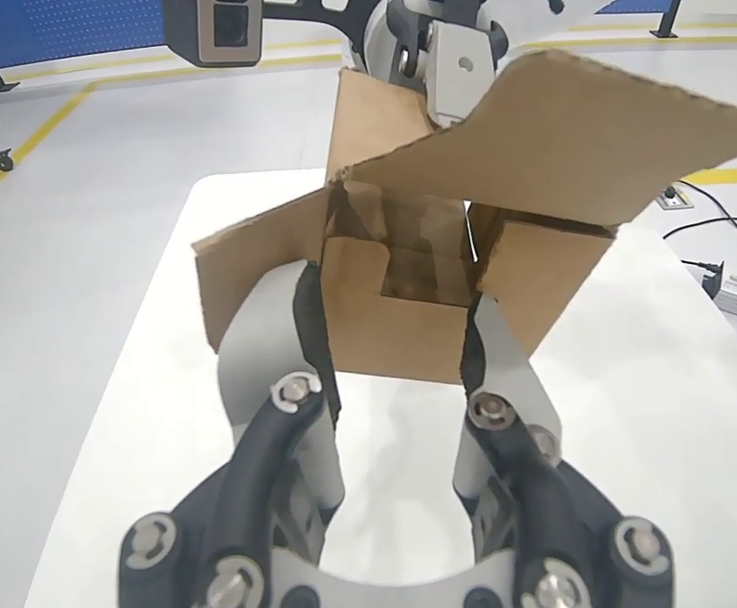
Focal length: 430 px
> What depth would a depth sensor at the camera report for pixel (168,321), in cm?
Approximately 44.1 centimeters.
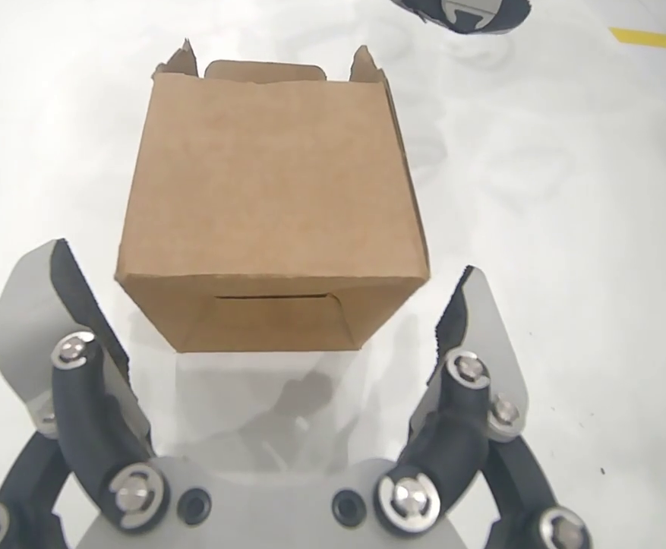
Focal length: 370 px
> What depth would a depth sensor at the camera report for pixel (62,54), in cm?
Approximately 21.9 centimeters.
